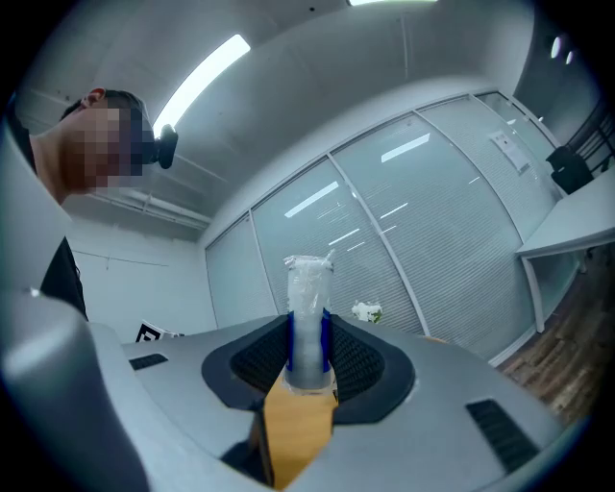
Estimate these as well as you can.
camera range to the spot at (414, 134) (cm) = 98.1
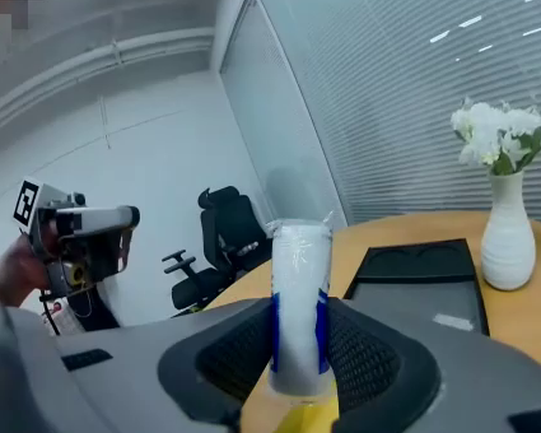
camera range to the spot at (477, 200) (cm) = 40.5
